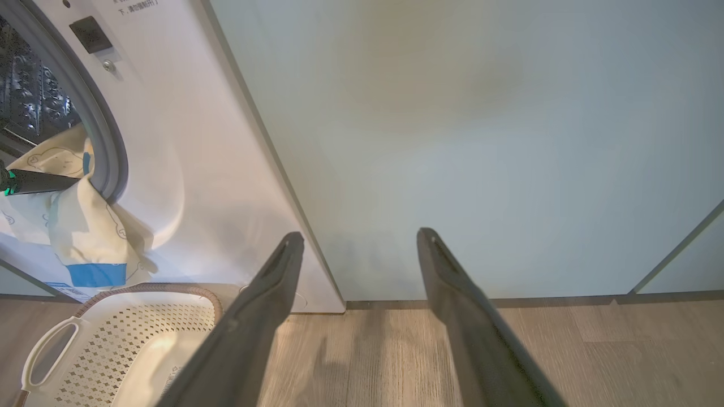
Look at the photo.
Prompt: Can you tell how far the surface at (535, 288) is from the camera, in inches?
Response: It's about 15.2 in away.

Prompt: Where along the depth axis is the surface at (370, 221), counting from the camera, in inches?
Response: The camera is 11.7 in from the surface at (370, 221).

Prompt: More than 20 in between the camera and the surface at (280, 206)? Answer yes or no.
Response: no

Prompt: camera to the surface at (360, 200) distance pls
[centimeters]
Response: 27.3 cm, roughly.

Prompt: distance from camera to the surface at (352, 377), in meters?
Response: Its depth is about 0.443 m.

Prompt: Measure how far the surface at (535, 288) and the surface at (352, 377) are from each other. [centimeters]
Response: Best guess: 31.5 cm.

